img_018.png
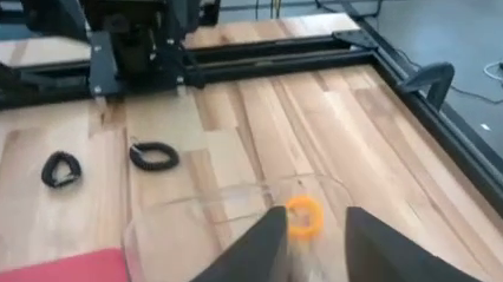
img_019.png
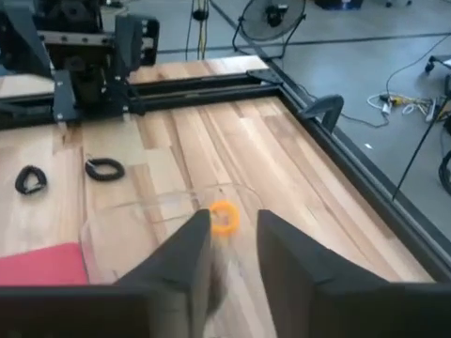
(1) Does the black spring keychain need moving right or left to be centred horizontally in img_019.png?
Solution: Right.
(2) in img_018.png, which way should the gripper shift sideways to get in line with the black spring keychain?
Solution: Left.
